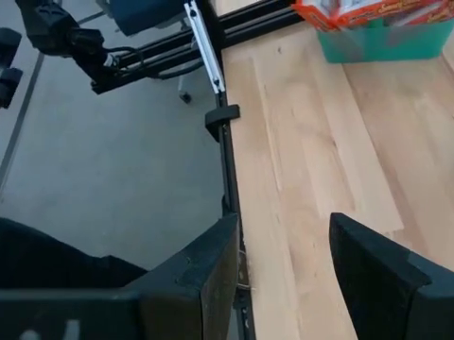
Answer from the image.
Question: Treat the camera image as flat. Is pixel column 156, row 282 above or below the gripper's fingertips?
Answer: In the camera image, pixel column 156, row 282 is below the gripper's fingertips.

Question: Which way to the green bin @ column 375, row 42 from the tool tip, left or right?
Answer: The answer is right.

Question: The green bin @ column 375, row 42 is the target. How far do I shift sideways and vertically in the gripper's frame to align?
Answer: Move 6.3 in right and 3.0 in up.

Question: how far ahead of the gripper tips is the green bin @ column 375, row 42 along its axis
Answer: It's 15.2 in.

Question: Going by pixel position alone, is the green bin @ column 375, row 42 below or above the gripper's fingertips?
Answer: The green bin @ column 375, row 42 appears above the gripper's fingertips in the frame.

